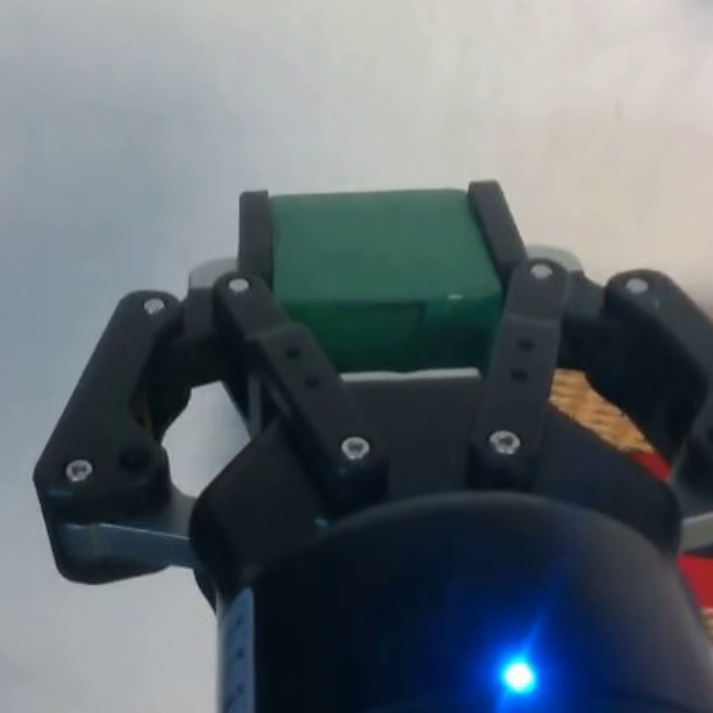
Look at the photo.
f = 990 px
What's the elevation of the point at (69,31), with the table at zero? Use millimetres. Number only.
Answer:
0
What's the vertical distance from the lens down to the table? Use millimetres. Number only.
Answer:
356
